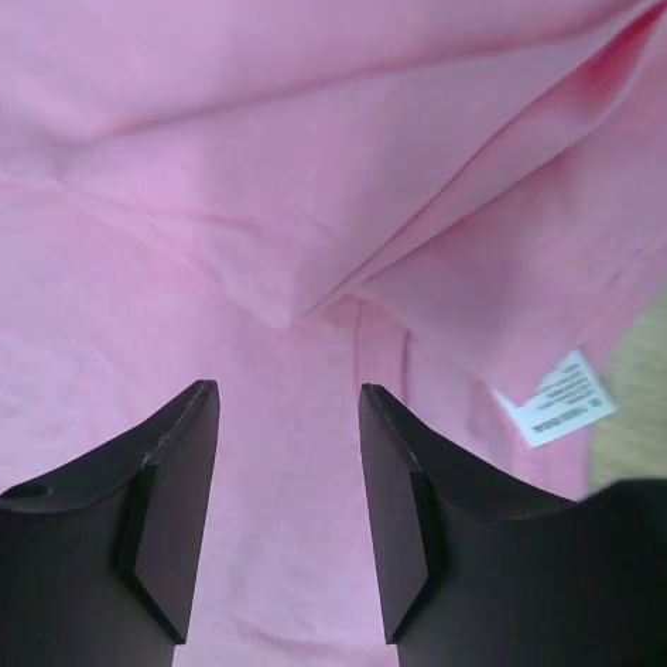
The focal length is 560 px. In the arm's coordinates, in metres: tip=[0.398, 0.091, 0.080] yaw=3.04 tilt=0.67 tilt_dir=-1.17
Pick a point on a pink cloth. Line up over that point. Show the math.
Pink cloth: at (119, 194)
Where the gripper would land: (351, 327)
Gap right in the image ≈ -0.094 m
Gap up in the image ≈ 0.047 m
Image right, in the arm's axes = (cos(yaw), sin(yaw)) = (cos(3.04), sin(3.04)) = (-0.995, 0.101)
Image up, in the arm's axes = (-sin(yaw), cos(yaw)) = (-0.101, -0.995)
Move = gap right · image right + gap up · image up = -0.094 · (-0.995, 0.101) + 0.047 · (-0.101, -0.995) = (0.089, -0.056) m
New position = tip + move = (0.398, 0.091) + (0.089, -0.056) = (0.487, 0.035) m
Distance to move = √(0.089² + (-0.056)²) = 0.105 m
Lined up before the move (within 0.02 m)? 0.105 ≥ 0.02, so no
